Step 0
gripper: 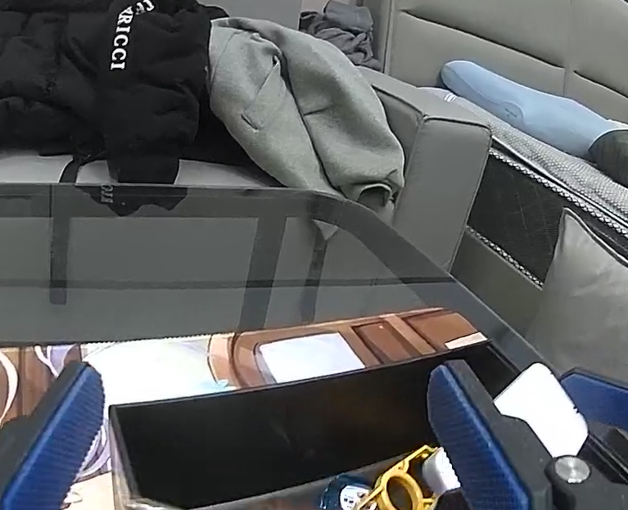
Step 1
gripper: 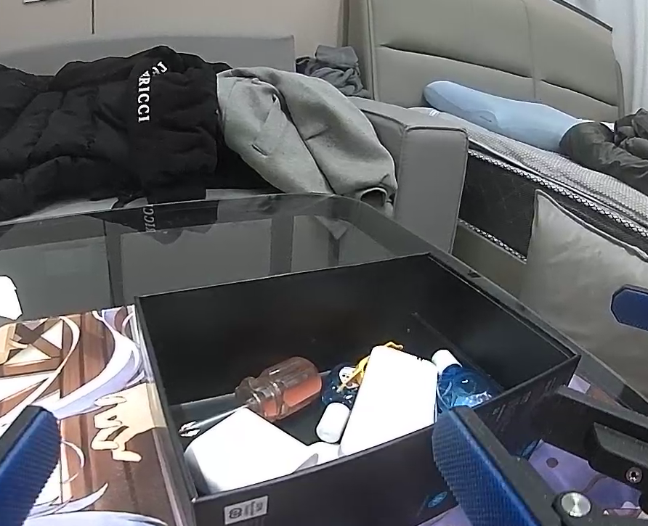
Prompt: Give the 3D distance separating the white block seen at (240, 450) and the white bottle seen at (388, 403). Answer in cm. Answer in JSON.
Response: {"estimate_cm": 7.5}

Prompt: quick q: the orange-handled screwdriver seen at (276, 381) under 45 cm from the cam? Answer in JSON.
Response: {"estimate": true}

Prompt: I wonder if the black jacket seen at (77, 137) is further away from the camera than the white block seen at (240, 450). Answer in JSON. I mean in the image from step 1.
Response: {"estimate": true}

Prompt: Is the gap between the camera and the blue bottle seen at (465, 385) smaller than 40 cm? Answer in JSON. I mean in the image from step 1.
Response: {"estimate": true}

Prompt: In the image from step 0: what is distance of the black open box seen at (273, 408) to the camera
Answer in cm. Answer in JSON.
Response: {"estimate_cm": 17.7}

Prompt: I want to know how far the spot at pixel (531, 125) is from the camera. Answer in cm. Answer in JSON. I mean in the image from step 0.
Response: {"estimate_cm": 115.6}

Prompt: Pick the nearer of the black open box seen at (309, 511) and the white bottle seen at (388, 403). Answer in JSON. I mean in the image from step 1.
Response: {"estimate": "black open box"}

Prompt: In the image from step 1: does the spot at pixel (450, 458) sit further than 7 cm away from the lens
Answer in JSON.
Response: {"estimate": true}

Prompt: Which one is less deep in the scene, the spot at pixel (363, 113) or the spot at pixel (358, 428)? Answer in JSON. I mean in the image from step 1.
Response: {"estimate": "spot at pixel (358, 428)"}

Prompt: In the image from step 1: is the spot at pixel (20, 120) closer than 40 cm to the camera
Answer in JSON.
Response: {"estimate": false}

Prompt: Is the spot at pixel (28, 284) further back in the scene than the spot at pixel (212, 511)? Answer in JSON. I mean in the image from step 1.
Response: {"estimate": true}

